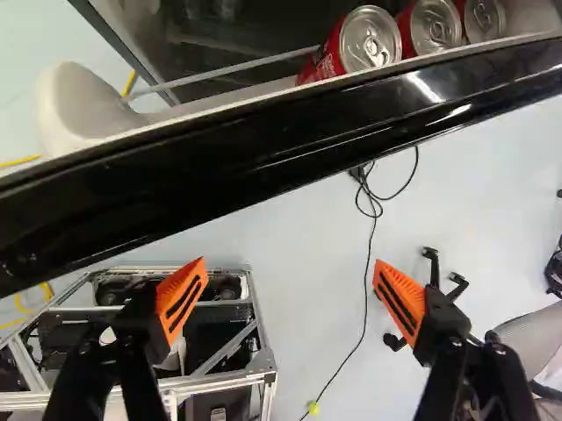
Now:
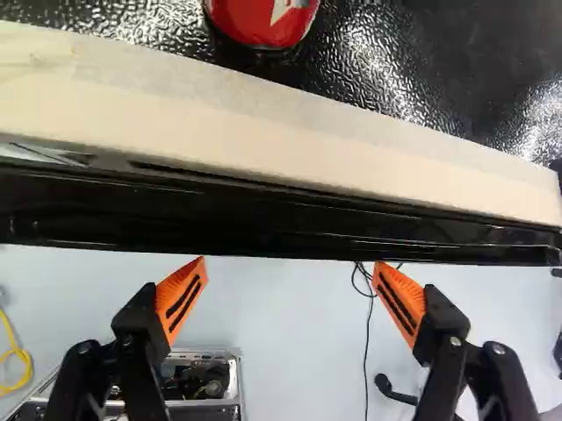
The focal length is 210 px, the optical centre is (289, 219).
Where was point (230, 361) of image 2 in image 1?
[240, 276]
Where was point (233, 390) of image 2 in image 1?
[245, 297]
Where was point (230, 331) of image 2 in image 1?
[237, 251]
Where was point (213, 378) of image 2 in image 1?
[226, 289]
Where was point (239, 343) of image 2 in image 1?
[247, 262]
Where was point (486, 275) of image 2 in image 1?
[491, 196]
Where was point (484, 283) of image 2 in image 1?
[487, 204]
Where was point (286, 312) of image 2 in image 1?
[290, 233]
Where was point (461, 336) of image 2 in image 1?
on the gripper
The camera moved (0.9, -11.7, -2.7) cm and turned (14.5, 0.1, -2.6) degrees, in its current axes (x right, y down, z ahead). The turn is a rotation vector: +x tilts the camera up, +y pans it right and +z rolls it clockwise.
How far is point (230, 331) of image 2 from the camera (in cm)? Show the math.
Match in image 1: (237, 251)
Lens distortion: small
With the camera's turn undone = (237, 251) rotated by (-14.5, -0.1, 2.6) degrees = (230, 306)
Parallax in y = 306 − 331 = -25 px
Pixels from centre = 306 − 219 = 87 px
Depth = (focal length × move down − pixels from centre × move ahead) ÷ parallax = (210 × (-11.7) − 87 × (-2.7)) ÷ (-25) = (-2457 − (-234.9)) ÷ (-25) = -2222.1 ÷ (-25) = 88.9 cm
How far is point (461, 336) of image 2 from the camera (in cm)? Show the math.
Match in image 1: it moves with the camera, so can't triangulate
Estimated depth ≈ 10.6 cm
